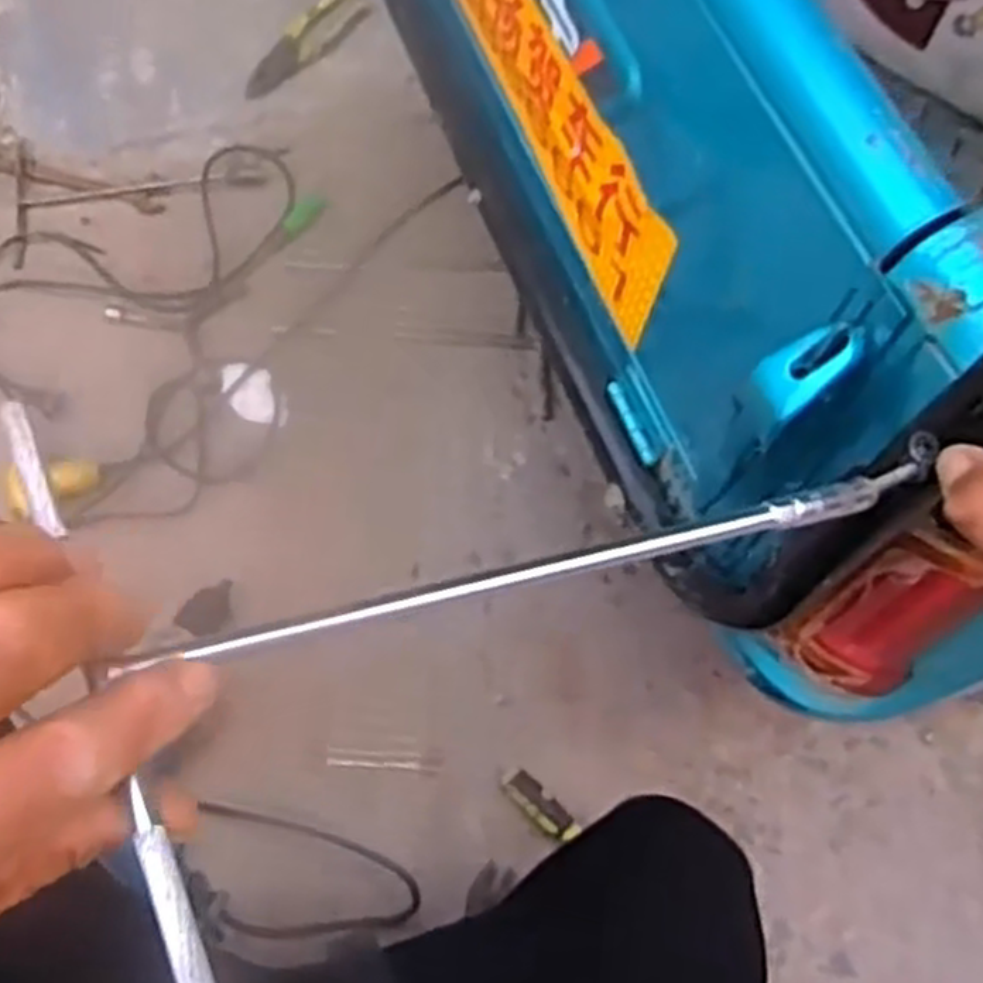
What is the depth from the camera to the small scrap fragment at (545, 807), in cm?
95.6
